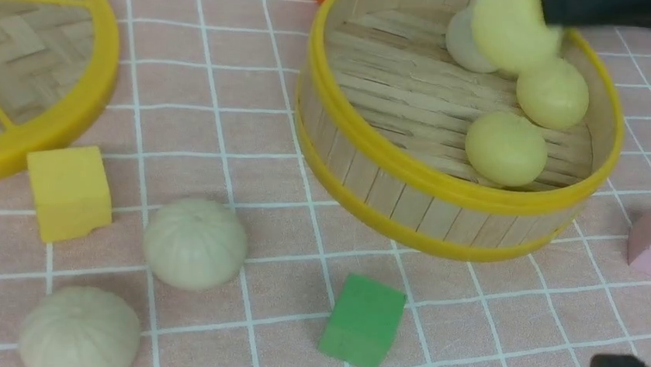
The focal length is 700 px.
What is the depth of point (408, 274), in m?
0.432
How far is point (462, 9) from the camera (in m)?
0.519
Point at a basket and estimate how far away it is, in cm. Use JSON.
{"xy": [389, 105], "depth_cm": 46.4}
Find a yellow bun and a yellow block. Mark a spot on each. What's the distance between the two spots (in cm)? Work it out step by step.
Yellow bun: at (517, 40), depth ≈ 38.6 cm
Yellow block: at (71, 194), depth ≈ 35.6 cm
Offset in the image plane ≈ 24.5 cm
Depth offset = 38.6 − 35.6 = 3.0 cm
Total distance = √(offset in the image plane² + depth offset²) = √(24.5² + 3.0²) = 24.7 cm
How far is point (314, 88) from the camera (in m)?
0.424
